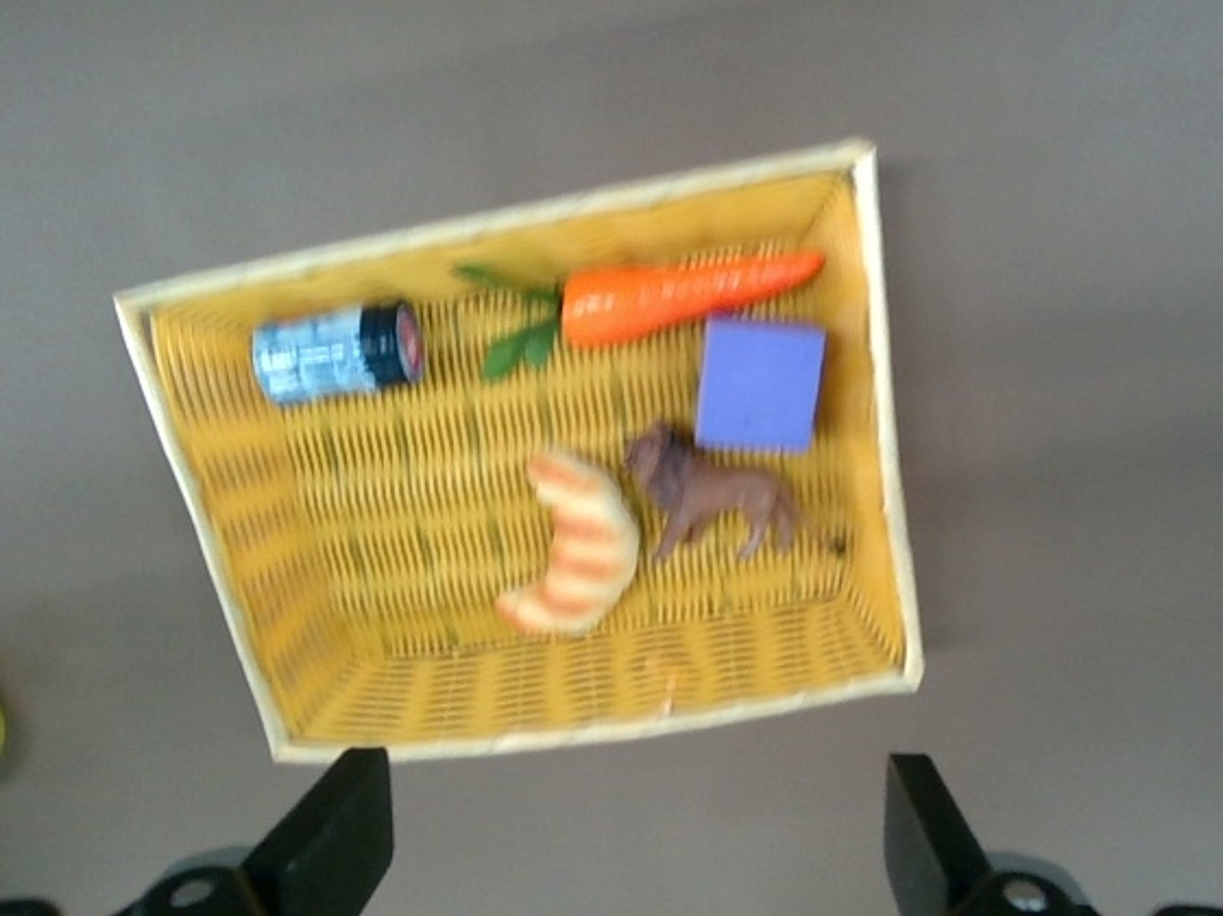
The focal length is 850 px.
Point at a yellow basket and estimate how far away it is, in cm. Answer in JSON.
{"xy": [365, 526], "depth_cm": 52.2}
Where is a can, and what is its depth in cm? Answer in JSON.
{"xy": [360, 347], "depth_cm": 43.9}
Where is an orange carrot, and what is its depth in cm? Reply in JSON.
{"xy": [618, 304], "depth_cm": 44.8}
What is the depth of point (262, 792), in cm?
58.0
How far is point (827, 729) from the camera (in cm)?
55.4
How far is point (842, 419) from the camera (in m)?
0.476
